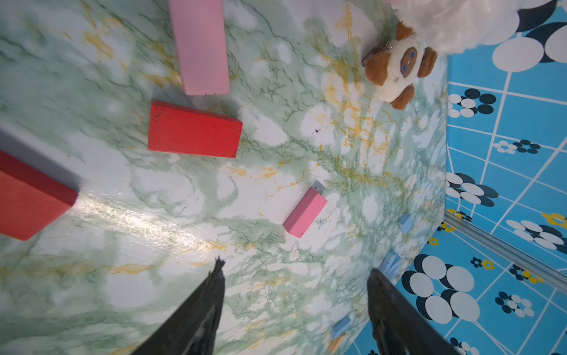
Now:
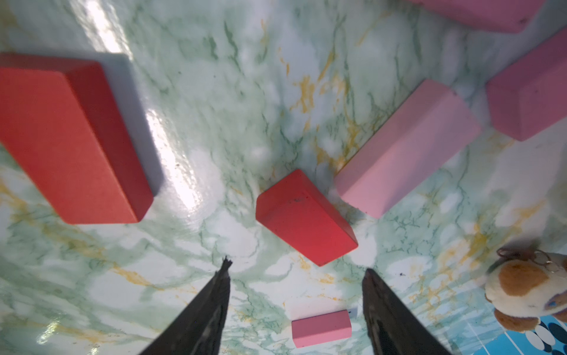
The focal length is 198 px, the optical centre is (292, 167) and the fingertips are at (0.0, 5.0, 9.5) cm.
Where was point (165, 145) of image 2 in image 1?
[46, 147]
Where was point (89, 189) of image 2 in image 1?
[15, 202]
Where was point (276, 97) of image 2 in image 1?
[80, 59]
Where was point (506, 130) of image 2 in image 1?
out of view
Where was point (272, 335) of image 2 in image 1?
[281, 246]
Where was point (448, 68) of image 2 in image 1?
out of view
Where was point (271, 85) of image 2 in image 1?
[69, 54]
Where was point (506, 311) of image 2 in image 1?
[392, 98]
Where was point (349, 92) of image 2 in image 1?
[125, 22]
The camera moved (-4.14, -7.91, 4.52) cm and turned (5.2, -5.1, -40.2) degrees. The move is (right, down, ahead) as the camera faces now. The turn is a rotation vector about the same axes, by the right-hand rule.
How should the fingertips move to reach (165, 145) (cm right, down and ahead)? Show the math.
In image 1: (46, 147)
Lens distortion: small
With the camera's turn undone = (46, 147) rotated by (-5.2, 5.1, 40.2) degrees = (148, 35)
Disparity in y = 35 - 145 = -110 px
Pixels from centre = 35 - 167 = -132 px
Depth = (focal length · move down - pixels from centre · move ahead) / disparity = (198 · (-7.91) - (-132) · 4.52) / (-110) = (-1566.18 - (-596.64)) / (-110) = -969.54 / (-110) = 8.8 cm
Right of the camera = (x - centre x) · depth / focal length = (165 - 292) · 8.8 / 198 = -5.6 cm
Down from the camera = (y - centre y) · depth / focal length = (145 - 167) · 8.8 / 198 = -1.0 cm
From the fingertips = (right, down, depth) - fingertips = (-5.6, -1.0, 8.8) - (0.0, 5.0, 9.5) = (-5.6, -6.0, -0.7) cm
Between the fingers? no
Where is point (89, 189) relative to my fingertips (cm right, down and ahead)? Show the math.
In image 1: (15, 202)
Lens distortion: small
With the camera's turn undone = (15, 202) rotated by (-5.2, 5.1, 40.2) degrees = (96, 55)
Disparity in y = 55 - 189 = -134 px
Pixels from centre = 55 - 167 = -112 px
Depth = (focal length · move down - pixels from centre · move ahead) / disparity = (198 · (-7.91) - (-112) · 4.52) / (-134) = (-1566.18 - (-506.24)) / (-134) = -1059.94 / (-134) = 7.9 cm
Right of the camera = (x - centre x) · depth / focal length = (89 - 292) · 7.9 / 198 = -8.1 cm
Down from the camera = (y - centre y) · depth / focal length = (189 - 167) · 7.9 / 198 = 0.9 cm
From the fingertips = (right, down, depth) - fingertips = (-8.1, 0.9, 7.9) - (0.0, 5.0, 9.5) = (-8.1, -4.1, -1.6) cm
Between the fingers? no
